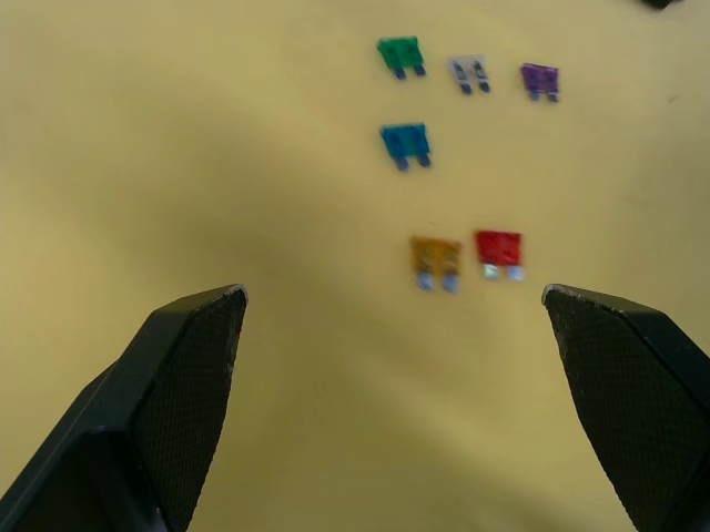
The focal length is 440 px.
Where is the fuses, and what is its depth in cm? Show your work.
Pixel: (418, 141)
Endpoints: (402, 125), (409, 167)
Size in pixels = √((409 − 402)² + (167 − 125)²) = 43 px
Actual size ≈ 1.8 cm
Distance = focal length × actual size ÷ size in pixels = 440 × 1.8 ÷ 43 = 18.4 cm
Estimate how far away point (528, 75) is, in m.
0.205
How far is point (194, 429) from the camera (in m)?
0.073
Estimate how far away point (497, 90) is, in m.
0.200
